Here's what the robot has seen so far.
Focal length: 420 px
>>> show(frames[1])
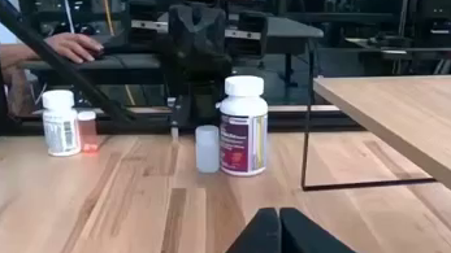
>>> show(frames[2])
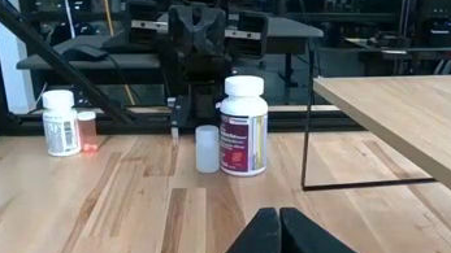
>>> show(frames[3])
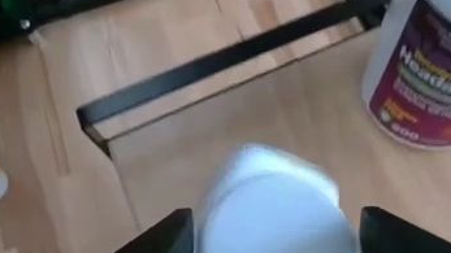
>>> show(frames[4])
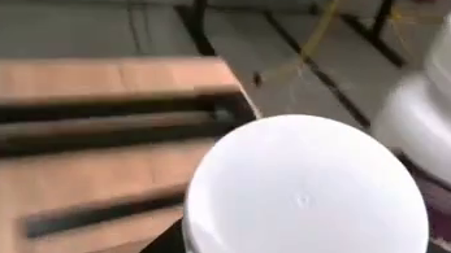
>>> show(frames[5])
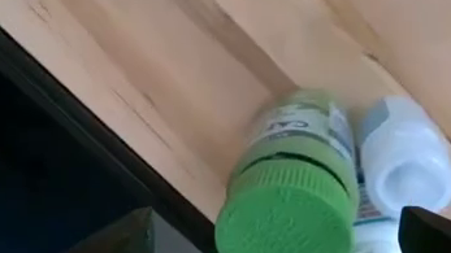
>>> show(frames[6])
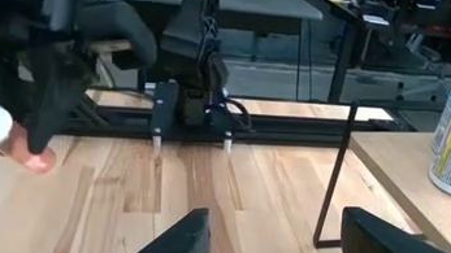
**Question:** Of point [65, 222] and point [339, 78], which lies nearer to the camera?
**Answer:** point [65, 222]

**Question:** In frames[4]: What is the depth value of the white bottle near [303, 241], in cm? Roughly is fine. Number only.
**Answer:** 6

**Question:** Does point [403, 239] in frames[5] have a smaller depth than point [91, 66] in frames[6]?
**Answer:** yes

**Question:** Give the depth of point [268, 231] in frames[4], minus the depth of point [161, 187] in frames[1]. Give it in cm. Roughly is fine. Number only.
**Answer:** -49

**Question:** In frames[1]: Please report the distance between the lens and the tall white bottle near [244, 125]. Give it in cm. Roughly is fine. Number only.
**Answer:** 56

